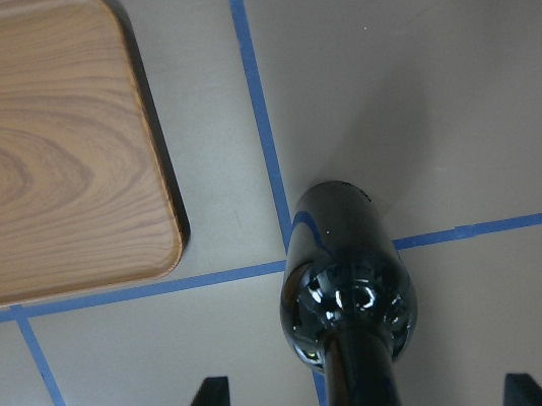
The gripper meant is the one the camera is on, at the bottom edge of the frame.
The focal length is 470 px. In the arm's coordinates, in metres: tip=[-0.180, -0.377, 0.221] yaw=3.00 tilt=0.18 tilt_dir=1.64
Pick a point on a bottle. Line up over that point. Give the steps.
Bottle: pixel (348, 305)
Spot straight below the gripper: (353, 324)
Gap right in the image: about 0.000 m
Gap up in the image: about 0.001 m
Image right, in the arm's axes = (cos(yaw), sin(yaw)) = (cos(3.00), sin(3.00)) = (-0.990, 0.141)
Image up, in the arm's axes = (-sin(yaw), cos(yaw)) = (-0.141, -0.990)
Move = gap right * image right + gap up * image up = 0.000 * (-0.990, 0.141) + 0.001 * (-0.141, -0.990) = (0.000, -0.001) m
New position = tip + move = (-0.180, -0.377) + (0.000, -0.001) = (-0.180, -0.378) m
Length of the move = sqrt(0.000^2 + (-0.001)^2) = 0.001 m
Lined up to begin with (within 0.02 m)? 0.001 < 0.02, so yes
